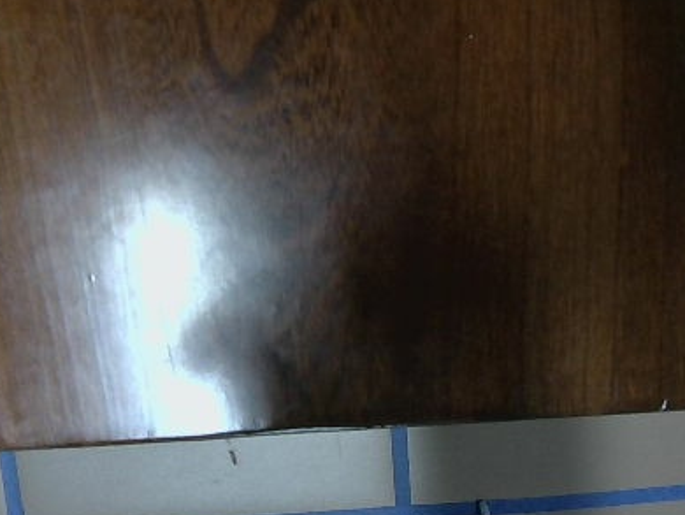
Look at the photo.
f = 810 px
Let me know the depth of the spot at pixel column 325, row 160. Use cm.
26.2 cm

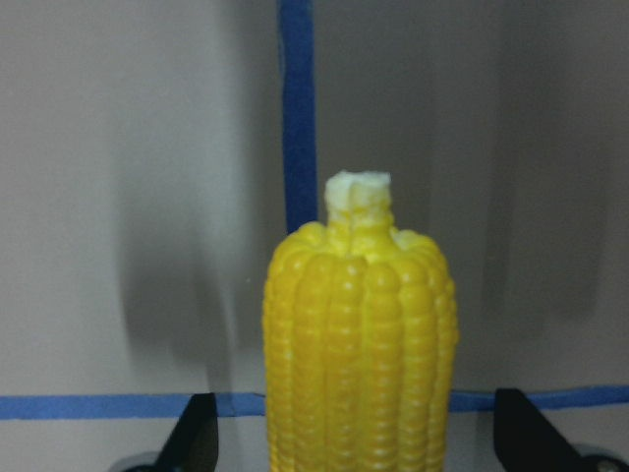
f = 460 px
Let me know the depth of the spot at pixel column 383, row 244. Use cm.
10.9 cm

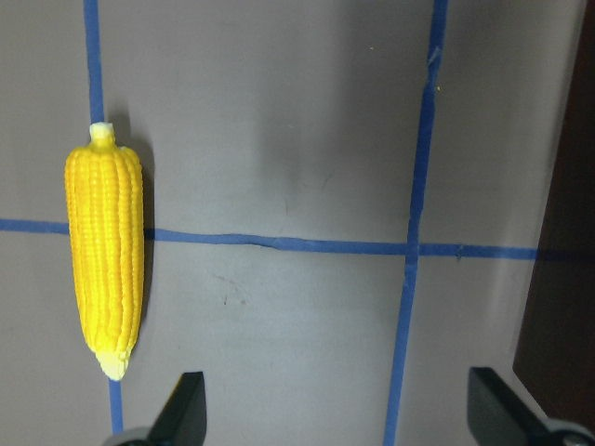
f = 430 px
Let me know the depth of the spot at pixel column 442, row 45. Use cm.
30.3 cm

